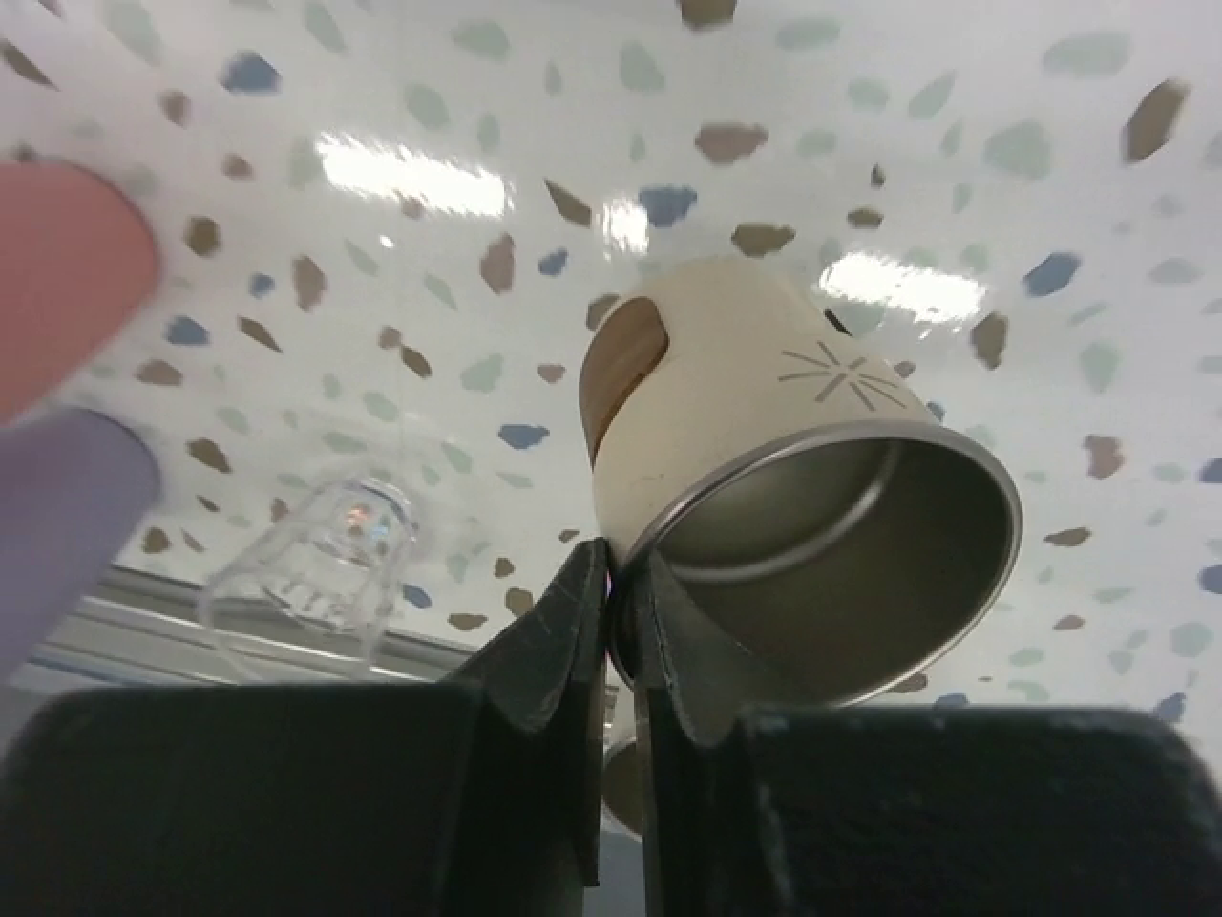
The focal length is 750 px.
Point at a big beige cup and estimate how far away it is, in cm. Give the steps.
Position in the image: (837, 530)
Endpoints: (589, 353), (987, 606)
Size in pixels = sqrt((987 - 589)^2 + (606 - 353)^2) = 472 px
Physical size ≈ 10.5 cm
Distance = focal length * physical size / size in pixels = 750 * 10.5 / 472 = 16.7 cm
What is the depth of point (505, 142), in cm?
23.2
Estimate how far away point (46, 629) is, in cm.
27.1
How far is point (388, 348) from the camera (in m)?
0.278
